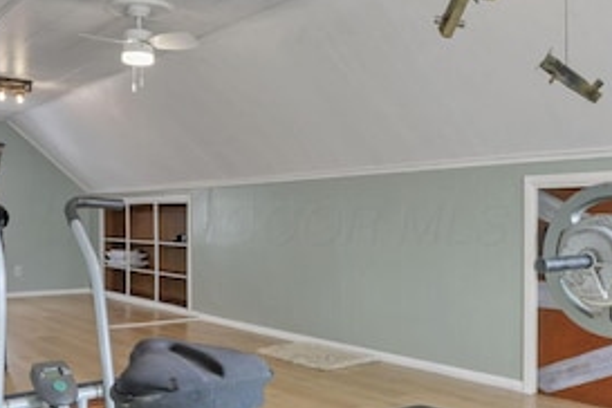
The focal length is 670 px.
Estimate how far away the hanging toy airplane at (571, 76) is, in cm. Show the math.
Edges: (539, 62), (601, 96)
Real size ≈ 36.9 cm
Apparent size = sqrt((601 - 539)^2 + (96 - 62)^2) = 71 px
Distance = focal length * real size / apparent size = 670 * 36.9 / 71 = 348.2 cm
